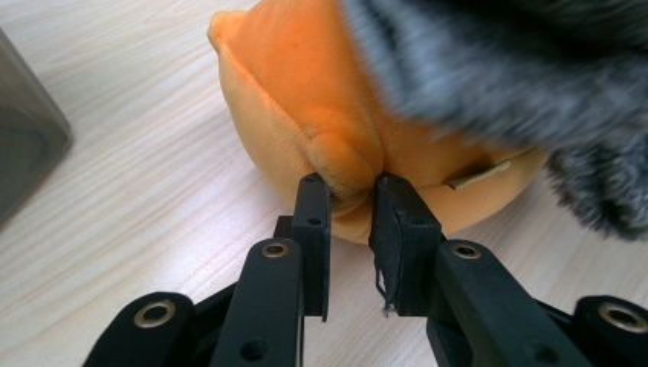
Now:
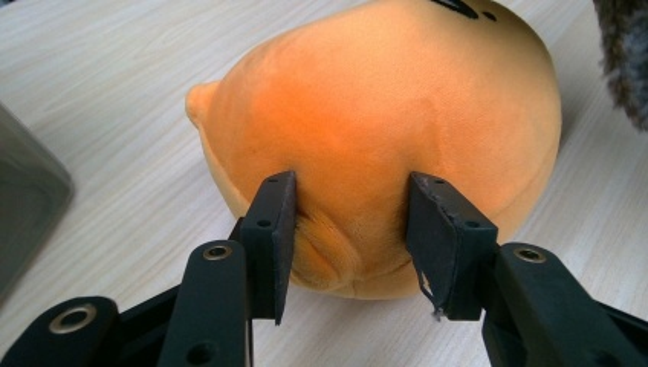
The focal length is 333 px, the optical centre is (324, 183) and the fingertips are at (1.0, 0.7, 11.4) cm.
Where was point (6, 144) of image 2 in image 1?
[18, 88]
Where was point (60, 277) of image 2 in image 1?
[49, 221]
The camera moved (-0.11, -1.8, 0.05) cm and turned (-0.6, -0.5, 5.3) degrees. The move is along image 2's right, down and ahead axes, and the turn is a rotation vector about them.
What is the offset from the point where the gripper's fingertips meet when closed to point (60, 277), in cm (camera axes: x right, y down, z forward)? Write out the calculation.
Same point in image 1: (49, 221)
Lens distortion: small
Without the rotation = (49, 221) rotated by (0.6, 0.5, -5.3) degrees = (59, 242)
Disparity in y = 242 − 277 = -35 px
Pixels from centre = 242 − 183 = 59 px
Depth = (focal length × move down − pixels from centre × move ahead) ÷ disparity = (333 × (-1.8) − 59 × 0.05) ÷ (-35) = (-599.4 − 2.95) ÷ (-35) = -602.35 ÷ (-35) = 17.2 cm
Right of the camera ≈ -13.8 cm
Down from the camera ≈ 4.9 cm
Offset = (right, down, depth) − fingertips = (-13.8, 4.9, 17.2) − (1.0, 0.7, 11.4) = (-14.8, 4.2, 5.8) cm
Between the fingers? no
